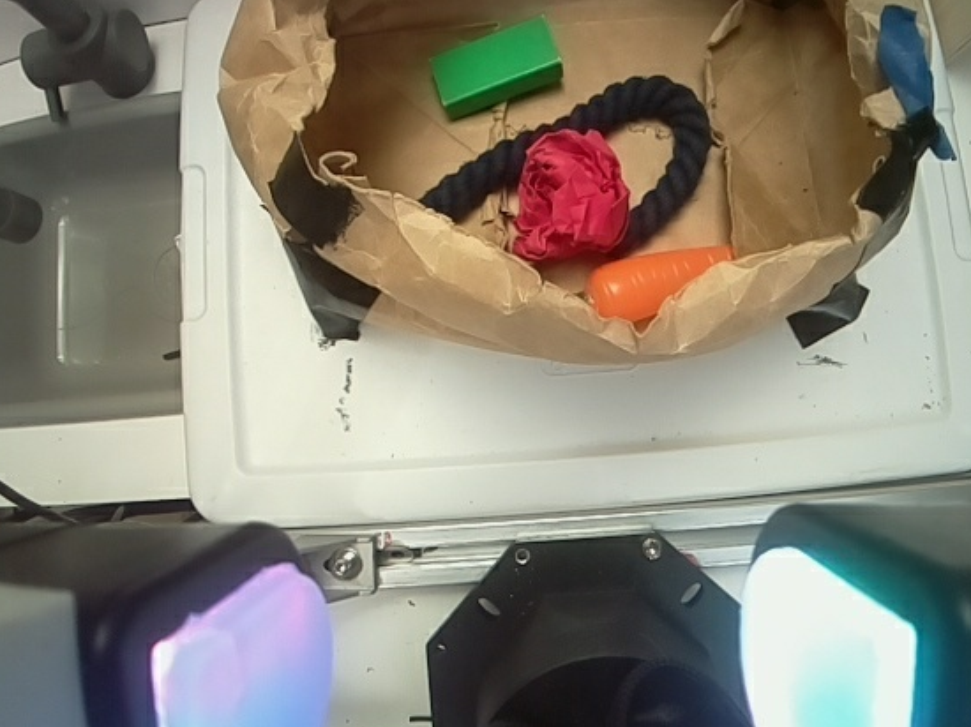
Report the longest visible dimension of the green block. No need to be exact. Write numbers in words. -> Six centimetres.
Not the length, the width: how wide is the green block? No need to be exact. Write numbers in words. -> Three centimetres.
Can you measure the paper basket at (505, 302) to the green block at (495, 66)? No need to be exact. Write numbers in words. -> Eighteen centimetres.
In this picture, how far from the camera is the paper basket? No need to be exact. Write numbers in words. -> Sixteen centimetres.
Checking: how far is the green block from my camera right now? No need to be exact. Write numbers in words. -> Twenty-eight centimetres.
